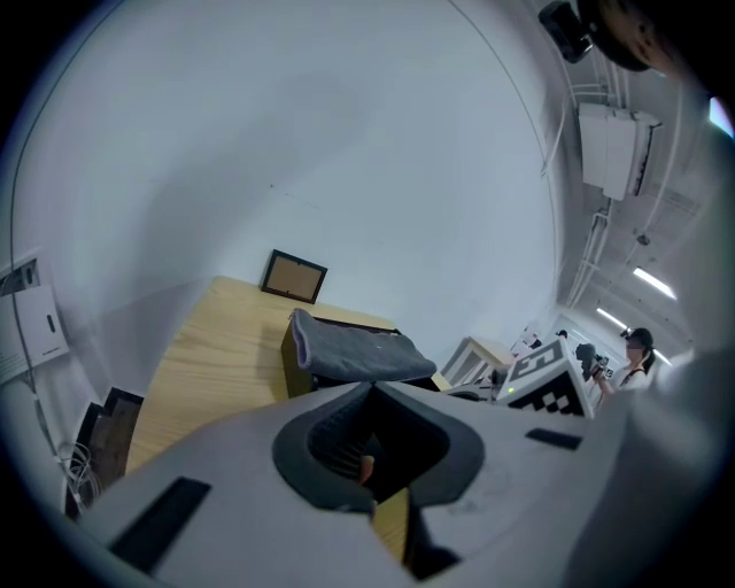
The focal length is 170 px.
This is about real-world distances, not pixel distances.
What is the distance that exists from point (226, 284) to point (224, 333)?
6.57 inches

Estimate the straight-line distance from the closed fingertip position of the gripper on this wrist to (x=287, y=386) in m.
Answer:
0.179

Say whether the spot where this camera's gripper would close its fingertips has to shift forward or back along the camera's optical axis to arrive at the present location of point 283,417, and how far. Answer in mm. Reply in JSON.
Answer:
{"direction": "back", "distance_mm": 48}

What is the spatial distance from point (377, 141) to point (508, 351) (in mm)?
1903

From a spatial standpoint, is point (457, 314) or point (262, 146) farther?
point (457, 314)

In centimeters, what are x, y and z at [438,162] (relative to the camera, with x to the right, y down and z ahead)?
(22.4, -43.4, 46.8)

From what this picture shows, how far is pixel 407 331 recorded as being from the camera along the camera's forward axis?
75.7cm

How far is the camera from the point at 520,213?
0.814 m

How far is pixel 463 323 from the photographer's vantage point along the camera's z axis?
992 millimetres

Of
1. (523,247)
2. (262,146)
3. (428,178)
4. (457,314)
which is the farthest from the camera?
(523,247)

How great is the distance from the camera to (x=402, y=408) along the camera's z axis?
77 mm

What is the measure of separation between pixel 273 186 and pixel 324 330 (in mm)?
343

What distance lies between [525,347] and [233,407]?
3580 mm

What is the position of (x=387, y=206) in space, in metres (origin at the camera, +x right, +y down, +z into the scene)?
(0.051, -0.256, 0.470)

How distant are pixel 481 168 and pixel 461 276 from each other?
48.8cm

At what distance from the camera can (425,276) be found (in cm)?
65.8

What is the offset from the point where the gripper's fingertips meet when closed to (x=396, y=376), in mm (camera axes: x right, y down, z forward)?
(31, 66, 126)

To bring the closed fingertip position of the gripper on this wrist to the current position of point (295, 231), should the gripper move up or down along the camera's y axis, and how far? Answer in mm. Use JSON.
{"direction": "up", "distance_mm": 208}

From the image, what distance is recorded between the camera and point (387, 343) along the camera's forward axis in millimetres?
309

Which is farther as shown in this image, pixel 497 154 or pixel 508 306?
pixel 508 306

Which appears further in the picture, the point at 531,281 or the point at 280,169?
the point at 531,281

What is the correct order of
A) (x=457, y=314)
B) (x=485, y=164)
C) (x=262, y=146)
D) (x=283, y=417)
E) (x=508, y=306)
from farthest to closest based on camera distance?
(x=508, y=306), (x=457, y=314), (x=485, y=164), (x=262, y=146), (x=283, y=417)

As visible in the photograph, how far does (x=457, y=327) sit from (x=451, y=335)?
62 mm

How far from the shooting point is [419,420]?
0.066 metres

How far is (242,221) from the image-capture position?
1.071 ft

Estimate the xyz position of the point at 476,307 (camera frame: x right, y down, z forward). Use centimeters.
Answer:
(66.0, 8.3, 98.0)

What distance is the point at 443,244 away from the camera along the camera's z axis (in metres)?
0.630
